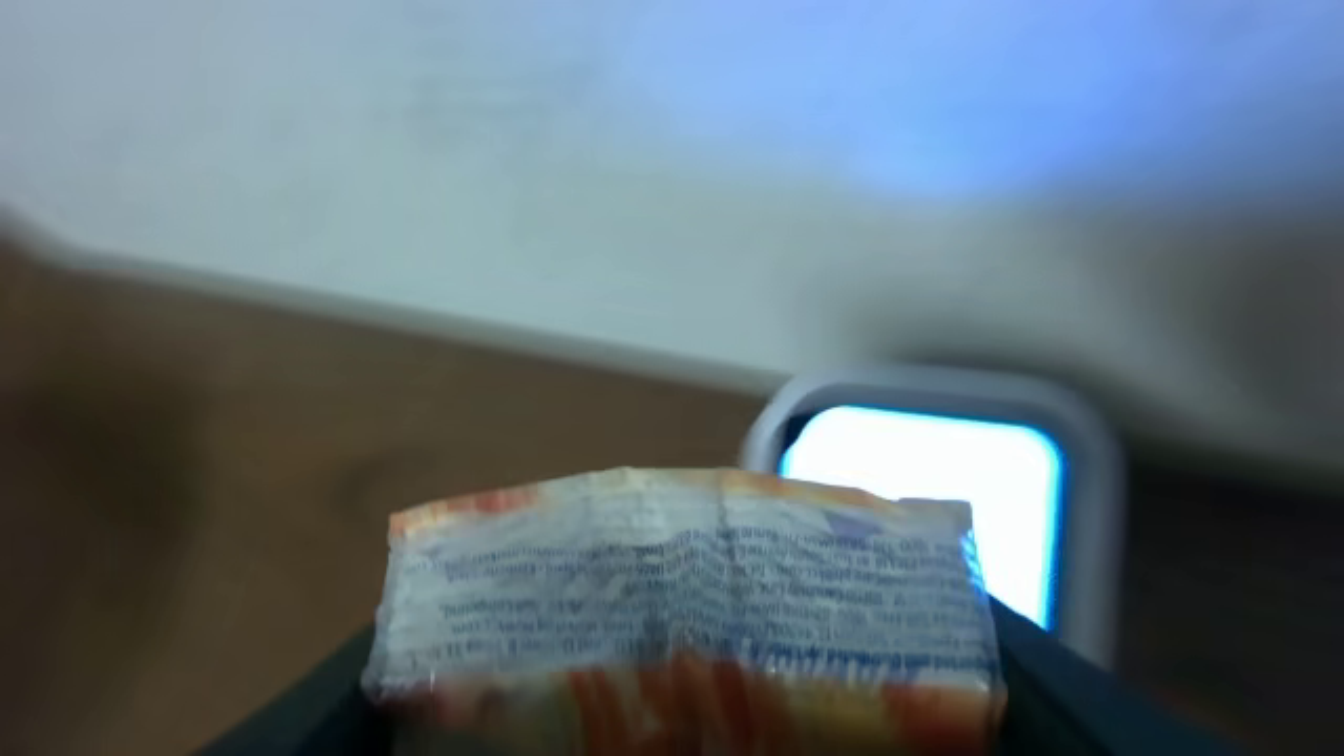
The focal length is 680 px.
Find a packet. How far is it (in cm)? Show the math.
Location: (633, 610)
Edges: (379, 612), (988, 612)
Size in pixels = 988 − 379 = 609 px
Physical size ≈ 6.0 cm
Depth = focal length × physical size ÷ size in pixels = 680 × 6.0 ÷ 609 = 6.7 cm
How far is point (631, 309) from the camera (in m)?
0.295
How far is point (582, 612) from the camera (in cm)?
6.3
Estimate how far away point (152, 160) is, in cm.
35.3
